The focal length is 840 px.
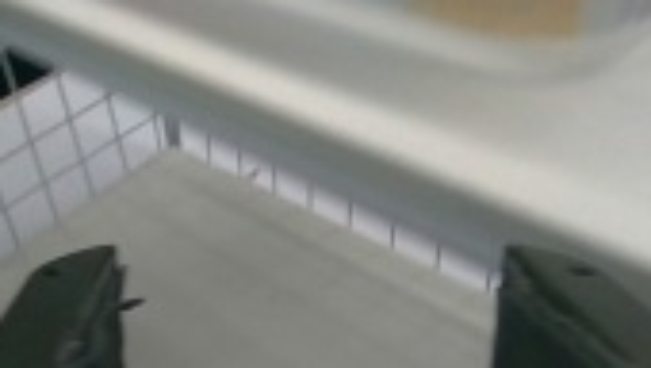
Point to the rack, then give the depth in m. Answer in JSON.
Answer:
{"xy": [292, 362], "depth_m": 0.345}

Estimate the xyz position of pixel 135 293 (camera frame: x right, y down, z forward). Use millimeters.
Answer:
(-89, 51, 382)

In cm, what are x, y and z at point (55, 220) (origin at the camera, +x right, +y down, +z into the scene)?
(-15.0, 2.0, 45.0)

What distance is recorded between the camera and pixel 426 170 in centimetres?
14.2

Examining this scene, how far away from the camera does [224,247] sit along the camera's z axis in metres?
0.404

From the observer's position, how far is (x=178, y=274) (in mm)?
391

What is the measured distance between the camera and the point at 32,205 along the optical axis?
0.462 metres

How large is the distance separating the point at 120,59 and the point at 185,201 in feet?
0.852

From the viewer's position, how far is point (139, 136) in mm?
509

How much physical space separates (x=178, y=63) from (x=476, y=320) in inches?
8.95

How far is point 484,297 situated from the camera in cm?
36.9

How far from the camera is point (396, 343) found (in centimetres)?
35.0

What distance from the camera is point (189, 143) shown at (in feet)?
1.613
